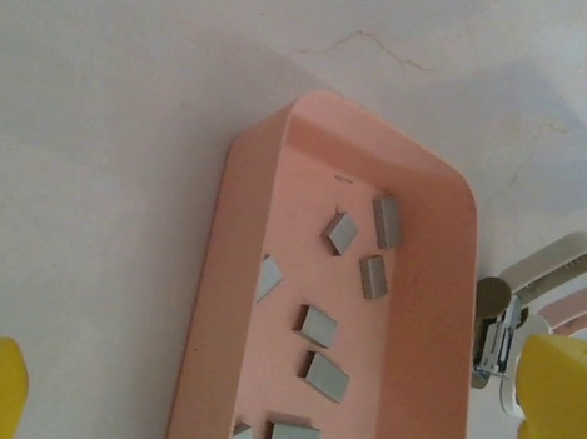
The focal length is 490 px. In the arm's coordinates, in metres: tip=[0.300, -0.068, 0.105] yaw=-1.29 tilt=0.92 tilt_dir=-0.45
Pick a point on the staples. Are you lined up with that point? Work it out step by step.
Staples: pixel (327, 375)
Going straight down, the gripper lands at: (90, 324)
Offset right in the picture ~ 0.105 m
Offset up in the picture ~ -0.029 m
Picture right, in the arm's axes = (cos(yaw), sin(yaw)) = (cos(-1.29), sin(-1.29)) = (0.277, -0.961)
Picture up, in the arm's axes = (-sin(yaw), cos(yaw)) = (0.961, 0.277)
Move = offset right * picture right + offset up * picture up = 0.105 * (0.277, -0.961) + (-0.029) * (0.961, 0.277) = (0.001, -0.109) m
New position = tip + move = (0.300, -0.068) + (0.001, -0.109) = (0.301, -0.177) m
Length of the move = sqrt(0.001**2 + (-0.109)**2) = 0.109 m
Lined up (within 0.02 m)? 0.109 >= 0.02, so no
